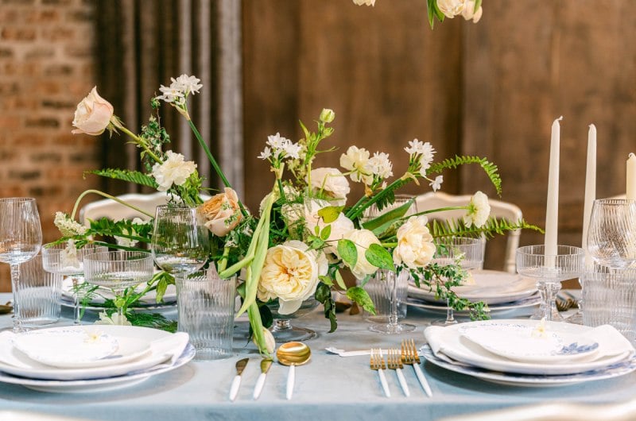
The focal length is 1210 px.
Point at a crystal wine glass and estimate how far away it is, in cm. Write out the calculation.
Pixel: (393, 276)
Edge pixels: (391, 333), (396, 195)
Size in pixels = √((396 - 391)² + (333 - 195)²) = 138 px
Actual size ≈ 21.5 cm
Distance = focal length · actual size / size in pixels = 1210 · 21.5 / 138 = 188.5 cm
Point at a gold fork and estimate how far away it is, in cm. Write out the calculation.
Pixel: (415, 362)
Edge pixels: (404, 340), (430, 396)
Size in pixels = √((430 - 404)² + (396 - 340)²) = 62 px
Actual size ≈ 8.5 cm
Distance = focal length · actual size / size in pixels = 1210 · 8.5 / 62 = 165.9 cm
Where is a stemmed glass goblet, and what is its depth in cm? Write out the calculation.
Pixel: (460, 258)
Edge pixels: (443, 325), (464, 237)
Size in pixels = √((464 - 443)² + (325 - 237)²) = 90 px
Actual size ≈ 14.1 cm
Distance = focal length · actual size / size in pixels = 1210 · 14.1 / 90 = 189.6 cm
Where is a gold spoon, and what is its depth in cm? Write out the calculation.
Pixel: (292, 361)
Edge pixels: (288, 399), (295, 342)
Size in pixels = √((295 - 288)² + (399 - 342)²) = 57 px
Actual size ≈ 7.8 cm
Distance = focal length · actual size / size in pixels = 1210 · 7.8 / 57 = 165.6 cm
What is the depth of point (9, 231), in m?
1.813
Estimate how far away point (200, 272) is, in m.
1.699
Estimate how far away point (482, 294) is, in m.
1.970
